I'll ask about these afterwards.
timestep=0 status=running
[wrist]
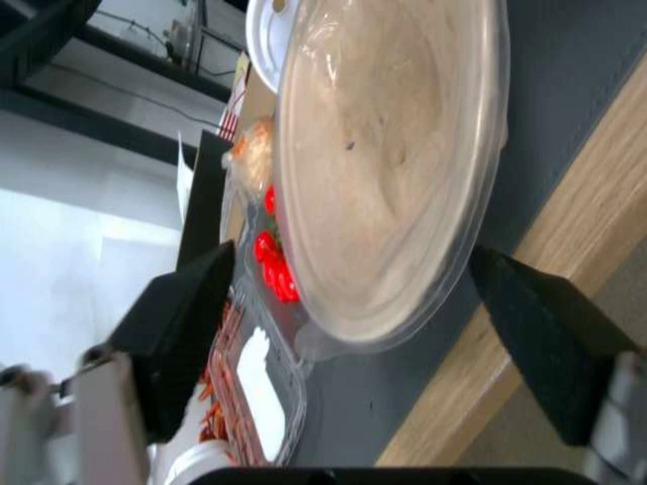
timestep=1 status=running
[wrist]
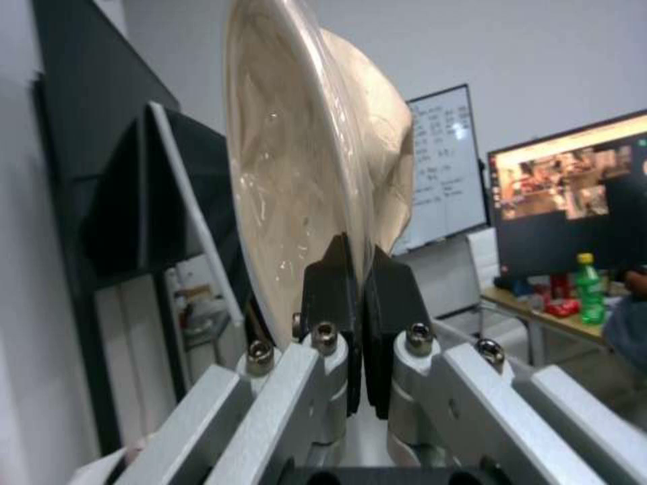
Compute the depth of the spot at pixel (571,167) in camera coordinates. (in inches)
43.4
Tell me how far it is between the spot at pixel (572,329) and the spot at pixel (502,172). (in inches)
18.2
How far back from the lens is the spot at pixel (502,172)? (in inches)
47.0
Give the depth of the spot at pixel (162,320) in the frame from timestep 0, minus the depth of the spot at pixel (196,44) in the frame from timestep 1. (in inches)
-91.5
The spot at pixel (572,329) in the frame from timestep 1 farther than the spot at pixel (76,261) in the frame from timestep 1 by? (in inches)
6.2
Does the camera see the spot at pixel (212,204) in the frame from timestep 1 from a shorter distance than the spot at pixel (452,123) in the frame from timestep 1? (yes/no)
Yes
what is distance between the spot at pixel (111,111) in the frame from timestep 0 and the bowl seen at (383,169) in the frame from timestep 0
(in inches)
37.9
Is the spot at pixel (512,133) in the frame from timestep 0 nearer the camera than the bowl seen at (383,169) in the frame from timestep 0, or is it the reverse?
spot at pixel (512,133) in the frame from timestep 0
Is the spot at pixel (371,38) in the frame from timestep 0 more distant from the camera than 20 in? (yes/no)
No
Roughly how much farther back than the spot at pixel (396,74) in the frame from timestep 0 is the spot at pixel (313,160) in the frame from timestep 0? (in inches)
1.4
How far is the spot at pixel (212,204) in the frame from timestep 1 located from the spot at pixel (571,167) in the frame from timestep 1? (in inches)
50.5
